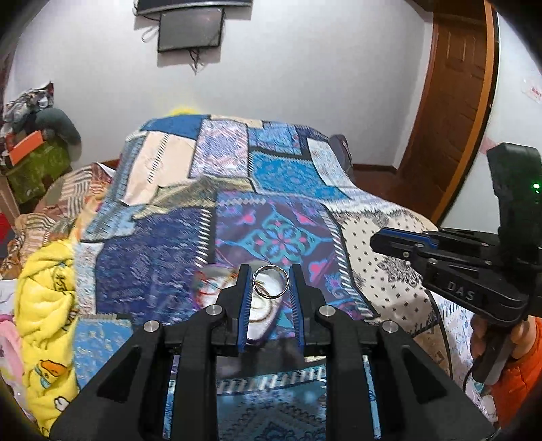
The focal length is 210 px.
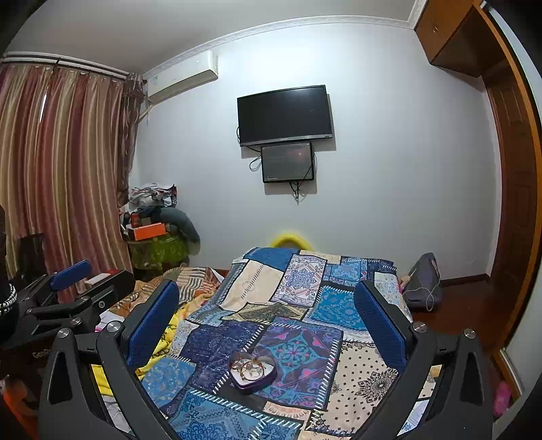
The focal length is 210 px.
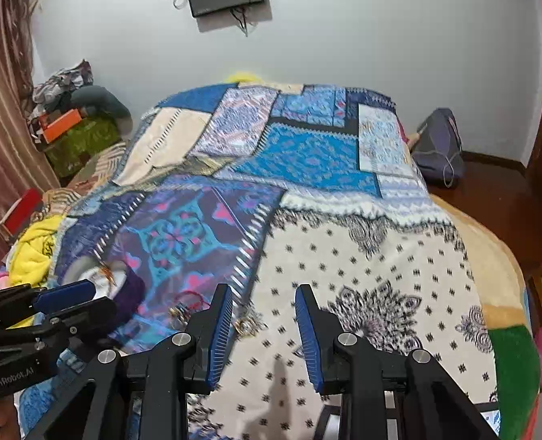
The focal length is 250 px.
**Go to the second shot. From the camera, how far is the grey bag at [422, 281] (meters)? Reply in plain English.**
About 1.193m from the camera.

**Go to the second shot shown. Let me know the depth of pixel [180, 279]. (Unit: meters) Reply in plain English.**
Roughly 1.242m from the viewpoint.

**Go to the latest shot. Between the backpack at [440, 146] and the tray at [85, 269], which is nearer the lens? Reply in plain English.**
Closer: the tray

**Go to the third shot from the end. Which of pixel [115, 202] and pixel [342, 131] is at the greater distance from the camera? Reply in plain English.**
Pixel [342, 131], I'd say.

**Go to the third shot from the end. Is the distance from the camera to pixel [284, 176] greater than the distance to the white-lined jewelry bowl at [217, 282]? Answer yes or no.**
Yes.

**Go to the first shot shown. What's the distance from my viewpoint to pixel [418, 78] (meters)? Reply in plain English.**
It's 1.351m away.

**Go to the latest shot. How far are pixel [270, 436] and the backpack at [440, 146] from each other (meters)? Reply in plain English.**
It's about 1.419m.

